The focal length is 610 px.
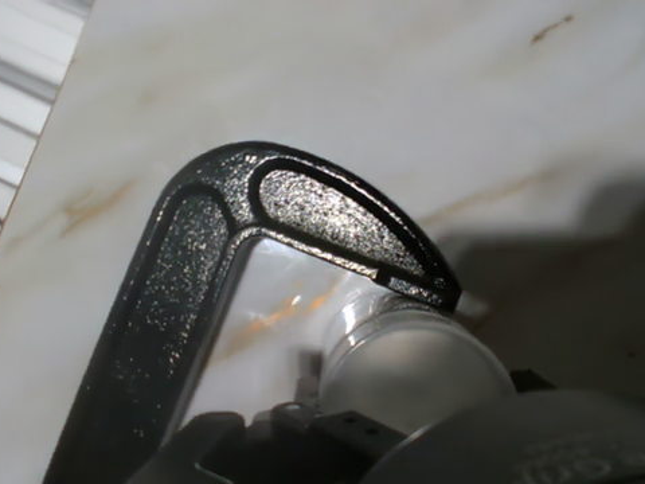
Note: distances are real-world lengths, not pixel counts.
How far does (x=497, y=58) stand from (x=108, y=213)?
196 millimetres

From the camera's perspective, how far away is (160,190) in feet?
0.940

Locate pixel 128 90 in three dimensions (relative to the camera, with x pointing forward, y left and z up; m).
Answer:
(0.287, 0.092, 0.072)

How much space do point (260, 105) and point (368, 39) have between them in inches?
2.32

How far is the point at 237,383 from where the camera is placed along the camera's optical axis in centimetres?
28.6

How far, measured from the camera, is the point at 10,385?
0.951ft

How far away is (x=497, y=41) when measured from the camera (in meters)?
0.282

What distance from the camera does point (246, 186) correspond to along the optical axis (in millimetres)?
271

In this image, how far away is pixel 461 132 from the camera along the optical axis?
28.2 centimetres

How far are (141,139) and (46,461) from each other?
0.161 m

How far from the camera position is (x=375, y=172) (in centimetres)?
28.3

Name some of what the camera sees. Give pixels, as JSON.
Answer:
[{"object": "lid", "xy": [418, 370]}]

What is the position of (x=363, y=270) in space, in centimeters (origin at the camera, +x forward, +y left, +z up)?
(27.3, -1.8, -1.3)

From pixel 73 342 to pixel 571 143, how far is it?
25.1 cm

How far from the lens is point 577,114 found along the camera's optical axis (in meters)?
0.281
